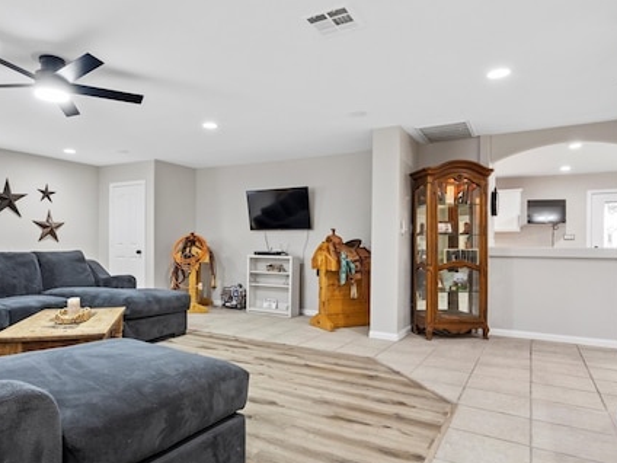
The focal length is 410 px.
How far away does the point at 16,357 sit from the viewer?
1695mm

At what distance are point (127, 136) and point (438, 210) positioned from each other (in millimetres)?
3768

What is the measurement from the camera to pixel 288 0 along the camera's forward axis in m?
2.25

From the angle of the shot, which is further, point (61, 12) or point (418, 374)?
point (418, 374)

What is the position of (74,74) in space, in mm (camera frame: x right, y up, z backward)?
(-1566, 1043, -2649)

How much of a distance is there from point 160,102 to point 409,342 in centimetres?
348

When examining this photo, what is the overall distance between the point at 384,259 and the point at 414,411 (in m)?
2.16

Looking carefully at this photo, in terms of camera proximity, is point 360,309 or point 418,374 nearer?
point 418,374

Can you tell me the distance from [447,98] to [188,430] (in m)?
3.45

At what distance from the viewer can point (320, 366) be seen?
3565 millimetres

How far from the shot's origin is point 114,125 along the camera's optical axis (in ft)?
14.6

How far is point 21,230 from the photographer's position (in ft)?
18.1

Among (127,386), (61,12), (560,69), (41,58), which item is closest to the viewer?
(127,386)

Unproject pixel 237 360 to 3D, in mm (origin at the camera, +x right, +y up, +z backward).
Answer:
(-650, -1169, -3650)

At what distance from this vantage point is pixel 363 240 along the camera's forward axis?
595cm

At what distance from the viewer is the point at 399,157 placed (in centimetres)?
467

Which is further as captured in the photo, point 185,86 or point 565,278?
point 565,278

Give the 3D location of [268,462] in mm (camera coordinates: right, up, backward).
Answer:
(-199, -1117, -1947)

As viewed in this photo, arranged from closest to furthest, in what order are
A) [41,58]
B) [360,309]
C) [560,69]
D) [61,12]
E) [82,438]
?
[82,438] < [61,12] < [41,58] < [560,69] < [360,309]

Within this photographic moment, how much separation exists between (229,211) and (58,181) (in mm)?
2702

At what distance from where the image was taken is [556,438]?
2366 mm

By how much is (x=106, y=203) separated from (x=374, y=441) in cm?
605

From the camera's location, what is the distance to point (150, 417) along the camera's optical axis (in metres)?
1.36
